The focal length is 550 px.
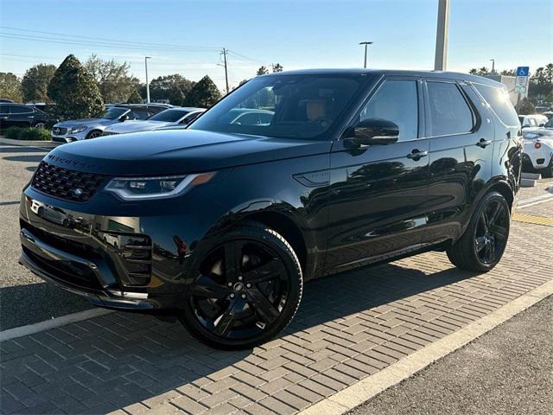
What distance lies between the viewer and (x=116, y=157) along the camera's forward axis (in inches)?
138

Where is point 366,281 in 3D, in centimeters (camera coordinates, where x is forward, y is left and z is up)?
(552, -91, -74)

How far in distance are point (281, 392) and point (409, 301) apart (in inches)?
82.0

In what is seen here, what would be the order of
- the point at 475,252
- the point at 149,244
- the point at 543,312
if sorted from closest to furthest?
the point at 149,244 < the point at 543,312 < the point at 475,252

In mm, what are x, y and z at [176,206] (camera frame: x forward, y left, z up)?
(3344, 608, 8)

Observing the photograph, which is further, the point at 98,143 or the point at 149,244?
the point at 98,143

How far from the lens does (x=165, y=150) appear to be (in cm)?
363

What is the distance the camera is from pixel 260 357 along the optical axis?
372 centimetres

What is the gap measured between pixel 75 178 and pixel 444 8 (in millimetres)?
9691

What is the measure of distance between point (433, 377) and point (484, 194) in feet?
8.92

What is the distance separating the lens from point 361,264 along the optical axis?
4.45 meters

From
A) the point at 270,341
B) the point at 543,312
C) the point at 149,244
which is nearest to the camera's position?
the point at 149,244

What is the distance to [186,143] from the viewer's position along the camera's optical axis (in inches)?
154

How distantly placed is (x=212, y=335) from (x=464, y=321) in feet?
7.06

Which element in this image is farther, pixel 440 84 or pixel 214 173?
pixel 440 84

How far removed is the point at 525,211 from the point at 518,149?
4481 mm

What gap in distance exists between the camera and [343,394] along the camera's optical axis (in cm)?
323

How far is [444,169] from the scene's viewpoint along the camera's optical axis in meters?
5.02

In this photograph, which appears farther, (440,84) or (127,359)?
(440,84)

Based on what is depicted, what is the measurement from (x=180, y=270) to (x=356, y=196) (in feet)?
5.05

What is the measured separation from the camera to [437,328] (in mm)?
4340

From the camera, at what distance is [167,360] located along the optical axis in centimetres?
360

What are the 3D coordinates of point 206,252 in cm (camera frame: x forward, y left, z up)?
(345, 44, -28)
